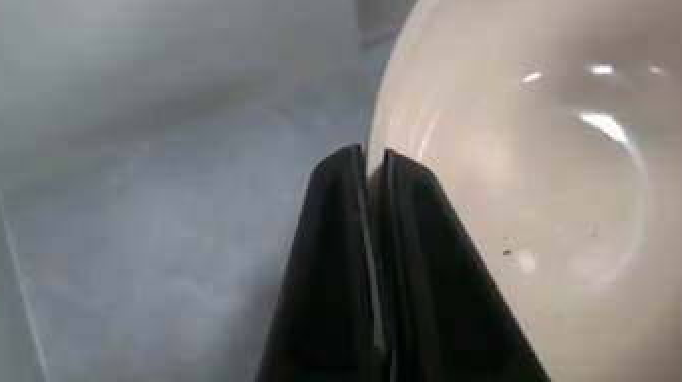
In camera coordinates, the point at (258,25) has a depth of 0.479 m.
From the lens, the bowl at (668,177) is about 0.182 m away.
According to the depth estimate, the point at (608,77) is 0.178 m from the camera.
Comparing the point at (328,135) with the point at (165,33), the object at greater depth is the point at (328,135).
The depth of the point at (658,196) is 0.183 m.
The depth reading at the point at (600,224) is 0.183 m.
